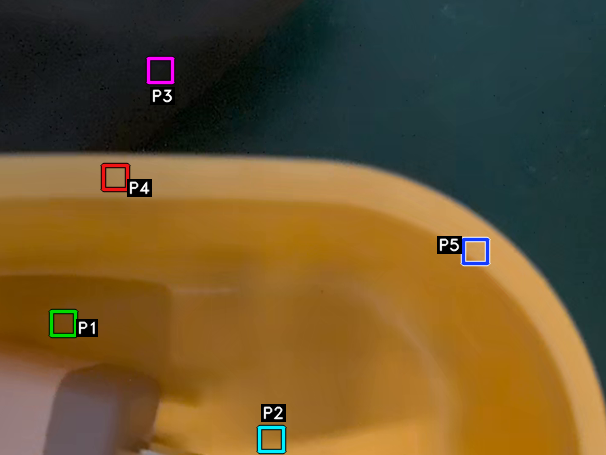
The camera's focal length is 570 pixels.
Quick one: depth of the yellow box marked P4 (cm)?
Its depth is about 9.3 centimeters.

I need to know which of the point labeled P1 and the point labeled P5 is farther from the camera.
The farther one is the point labeled P1.

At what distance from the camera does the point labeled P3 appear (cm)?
Approximately 13.0 centimeters.

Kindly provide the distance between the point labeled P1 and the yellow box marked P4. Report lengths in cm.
Roughly 7.1 centimeters.

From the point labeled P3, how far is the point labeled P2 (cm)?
My estimate is 8.5 centimeters.

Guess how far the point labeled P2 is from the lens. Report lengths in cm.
Estimated at 14.5 centimeters.

